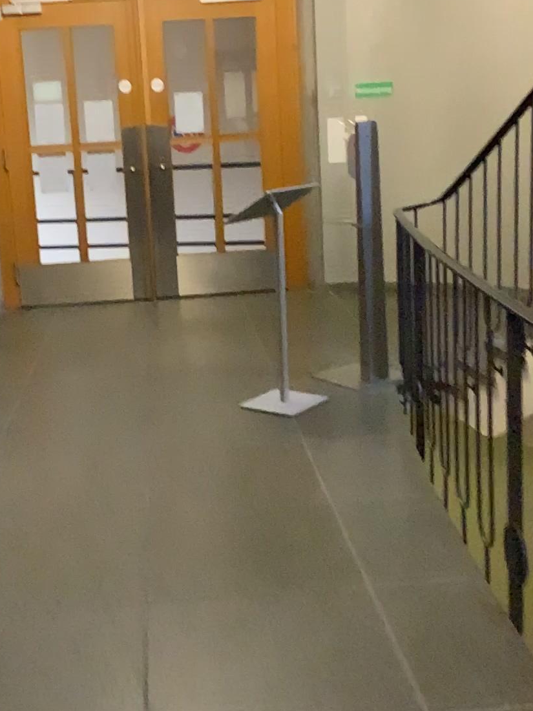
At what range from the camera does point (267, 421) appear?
16.0ft

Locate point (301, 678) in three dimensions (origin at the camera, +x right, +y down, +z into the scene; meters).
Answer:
(0.09, 0.84, 2.77)

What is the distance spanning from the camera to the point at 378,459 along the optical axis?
4.35 m

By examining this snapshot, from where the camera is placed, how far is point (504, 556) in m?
3.07

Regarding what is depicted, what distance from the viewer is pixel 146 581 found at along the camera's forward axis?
10.9 ft

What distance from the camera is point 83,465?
4375mm

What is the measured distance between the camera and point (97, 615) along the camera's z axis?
3.13 metres

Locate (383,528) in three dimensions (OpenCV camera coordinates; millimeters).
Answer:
(405, 598, 3668)

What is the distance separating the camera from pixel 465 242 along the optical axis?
4852mm

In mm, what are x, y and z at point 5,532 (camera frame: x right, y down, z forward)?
(-942, 638, 3727)

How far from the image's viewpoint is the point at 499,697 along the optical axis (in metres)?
2.65

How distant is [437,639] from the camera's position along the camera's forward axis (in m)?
2.93
